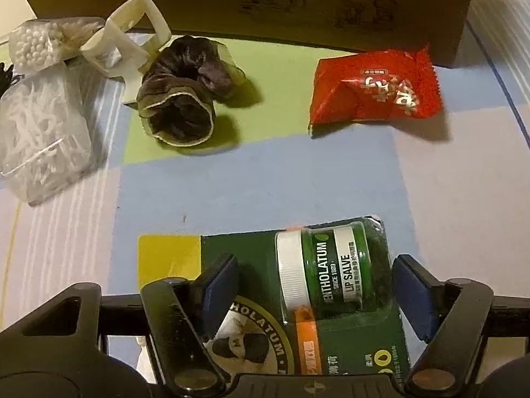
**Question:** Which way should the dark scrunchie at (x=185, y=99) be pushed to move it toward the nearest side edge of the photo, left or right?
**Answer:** left

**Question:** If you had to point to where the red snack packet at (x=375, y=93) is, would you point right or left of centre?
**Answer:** right

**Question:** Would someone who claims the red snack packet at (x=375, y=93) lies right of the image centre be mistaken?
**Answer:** no

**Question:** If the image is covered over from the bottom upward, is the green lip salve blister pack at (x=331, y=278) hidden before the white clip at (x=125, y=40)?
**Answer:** yes

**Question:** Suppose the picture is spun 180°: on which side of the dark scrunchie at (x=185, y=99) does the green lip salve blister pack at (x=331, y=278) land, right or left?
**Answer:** left

